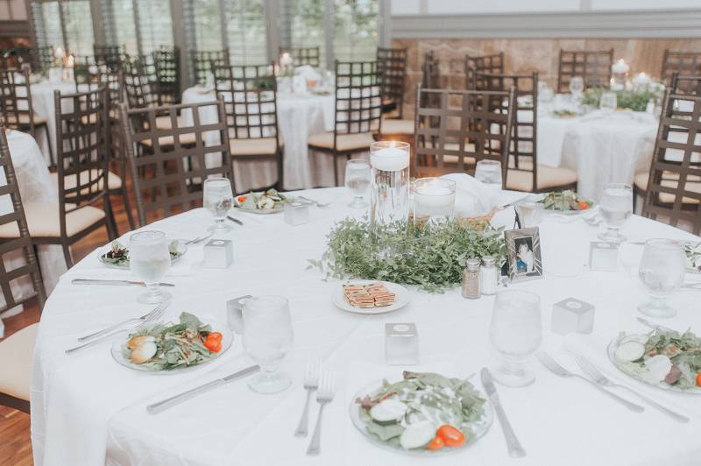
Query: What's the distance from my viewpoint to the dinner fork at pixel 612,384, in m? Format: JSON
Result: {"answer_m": 1.43}
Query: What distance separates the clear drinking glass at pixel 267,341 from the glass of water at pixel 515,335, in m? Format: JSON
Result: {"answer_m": 0.34}
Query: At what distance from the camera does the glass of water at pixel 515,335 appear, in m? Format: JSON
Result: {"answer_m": 1.38}
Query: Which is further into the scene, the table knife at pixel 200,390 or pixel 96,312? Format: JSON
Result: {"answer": "pixel 96,312"}
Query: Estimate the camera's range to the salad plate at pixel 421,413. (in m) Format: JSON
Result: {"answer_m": 1.29}
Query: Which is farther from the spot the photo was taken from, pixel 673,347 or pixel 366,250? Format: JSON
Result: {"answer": "pixel 366,250"}
